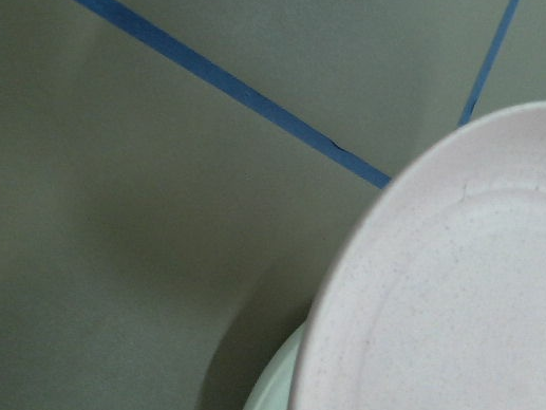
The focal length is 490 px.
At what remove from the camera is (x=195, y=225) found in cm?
25.9

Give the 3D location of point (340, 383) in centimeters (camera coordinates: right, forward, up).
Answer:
(2.3, 17.2, -6.1)

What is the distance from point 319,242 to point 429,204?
12.7cm

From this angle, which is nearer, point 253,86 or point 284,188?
point 253,86

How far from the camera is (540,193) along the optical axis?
0.668 ft

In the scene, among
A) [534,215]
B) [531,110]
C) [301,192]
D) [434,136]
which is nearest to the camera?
[531,110]

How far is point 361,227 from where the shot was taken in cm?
16.7

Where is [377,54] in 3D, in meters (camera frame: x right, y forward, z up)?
(0.064, 0.301, 0.092)

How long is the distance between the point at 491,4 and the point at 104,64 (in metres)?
0.27

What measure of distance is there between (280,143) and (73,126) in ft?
0.36

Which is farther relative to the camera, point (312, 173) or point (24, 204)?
point (312, 173)

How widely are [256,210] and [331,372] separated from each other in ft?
0.40

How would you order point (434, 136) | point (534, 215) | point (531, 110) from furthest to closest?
point (434, 136) > point (534, 215) > point (531, 110)

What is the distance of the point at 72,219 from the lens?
0.23m

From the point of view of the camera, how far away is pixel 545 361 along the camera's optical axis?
205 mm

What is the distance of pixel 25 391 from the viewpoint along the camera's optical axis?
226 millimetres

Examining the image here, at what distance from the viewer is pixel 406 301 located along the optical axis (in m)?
0.18

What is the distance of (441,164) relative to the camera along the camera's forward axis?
0.17 meters

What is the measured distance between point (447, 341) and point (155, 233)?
0.14 m

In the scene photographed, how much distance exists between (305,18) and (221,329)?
17.9cm

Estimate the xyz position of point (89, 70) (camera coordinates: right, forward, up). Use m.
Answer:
(-0.083, 0.219, 0.061)

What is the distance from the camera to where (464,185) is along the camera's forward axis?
186 mm

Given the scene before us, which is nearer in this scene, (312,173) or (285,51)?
(285,51)
